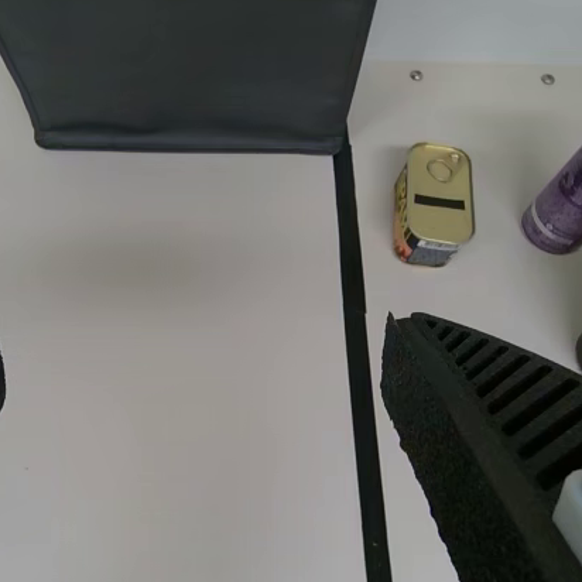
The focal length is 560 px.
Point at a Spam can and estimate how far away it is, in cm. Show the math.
Pixel: (434, 188)
Endpoints: (434, 144), (434, 266)
Size in the image = 266 - 144 = 122 px
Physical size ≈ 10.9 cm
Distance from the camera = focal length * physical size / size in the image = 560 * 10.9 / 122 = 50.0 cm
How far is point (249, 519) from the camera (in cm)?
40.0
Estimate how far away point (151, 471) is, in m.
0.412
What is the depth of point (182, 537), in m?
0.394
